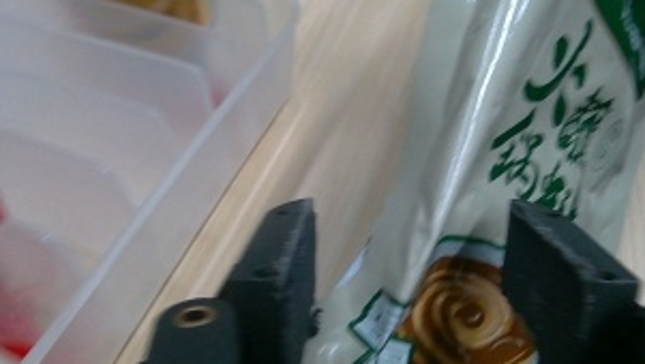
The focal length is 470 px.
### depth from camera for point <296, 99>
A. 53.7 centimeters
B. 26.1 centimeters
B

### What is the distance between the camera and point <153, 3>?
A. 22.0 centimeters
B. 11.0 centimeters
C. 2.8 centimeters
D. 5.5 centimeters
A

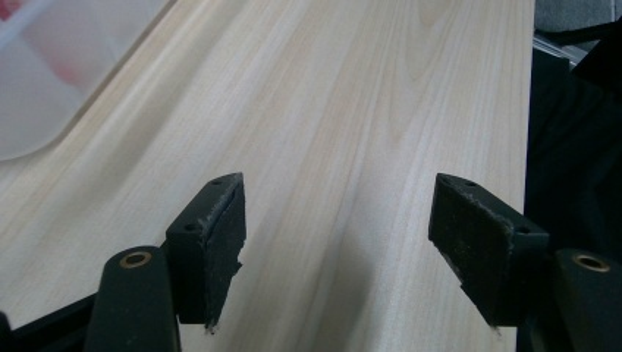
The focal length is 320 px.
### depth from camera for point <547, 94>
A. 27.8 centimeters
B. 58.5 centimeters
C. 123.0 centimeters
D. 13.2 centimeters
A

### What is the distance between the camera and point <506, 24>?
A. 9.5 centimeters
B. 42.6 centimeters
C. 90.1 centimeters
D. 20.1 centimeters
D

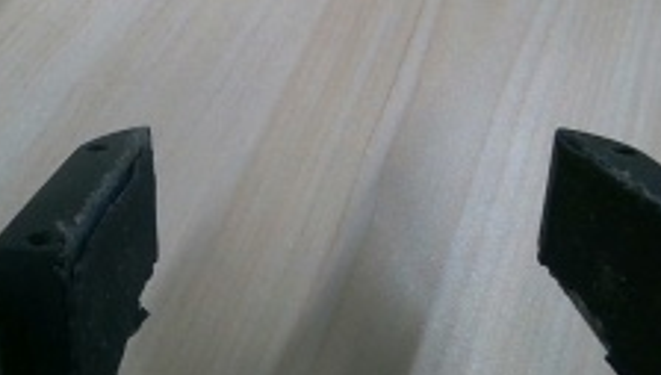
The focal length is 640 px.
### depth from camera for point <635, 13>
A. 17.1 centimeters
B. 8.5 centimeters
A

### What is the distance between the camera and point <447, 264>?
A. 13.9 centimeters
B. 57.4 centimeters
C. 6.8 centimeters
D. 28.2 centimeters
A

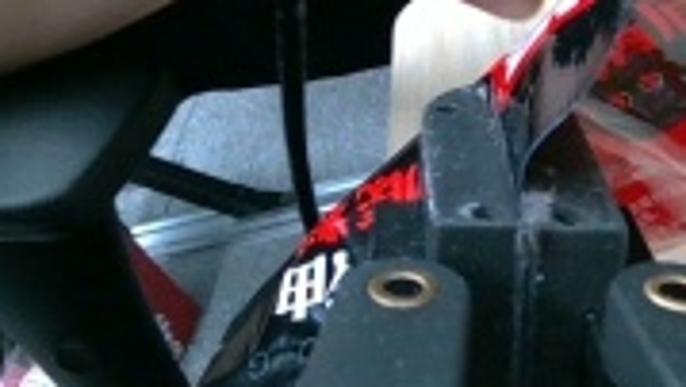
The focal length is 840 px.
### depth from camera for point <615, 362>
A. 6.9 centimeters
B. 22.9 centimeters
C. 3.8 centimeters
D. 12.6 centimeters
A

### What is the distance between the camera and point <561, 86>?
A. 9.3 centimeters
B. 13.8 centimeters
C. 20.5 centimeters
A

